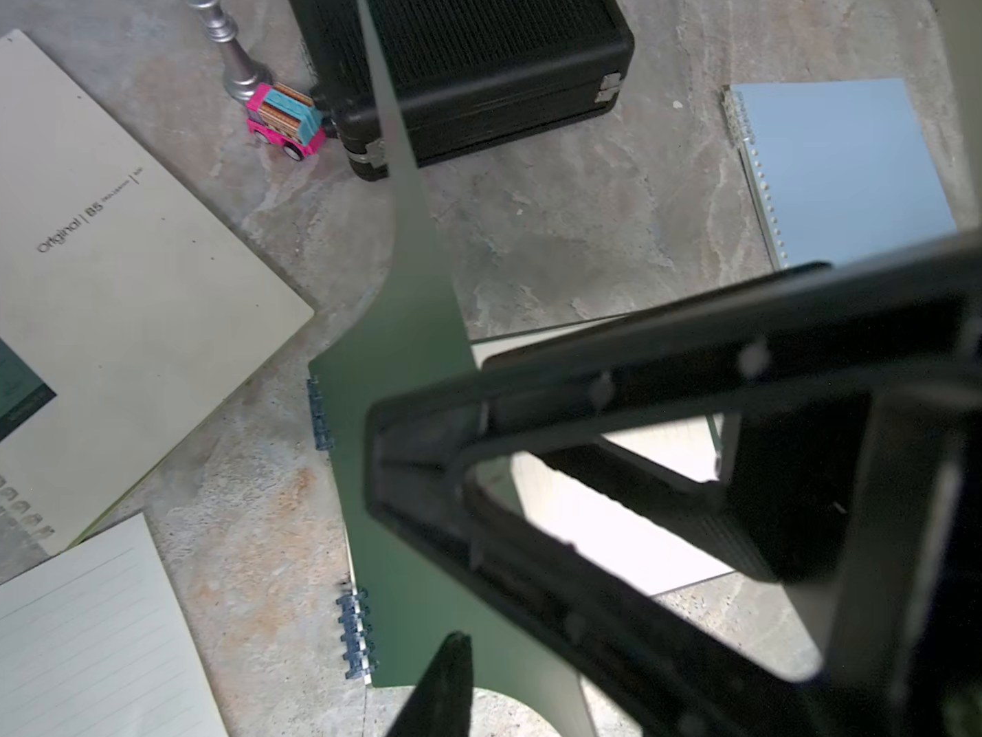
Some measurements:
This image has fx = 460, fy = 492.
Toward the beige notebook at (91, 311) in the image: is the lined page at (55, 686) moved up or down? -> Up
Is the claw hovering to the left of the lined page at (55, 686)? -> No
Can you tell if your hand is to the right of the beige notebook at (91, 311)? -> Yes
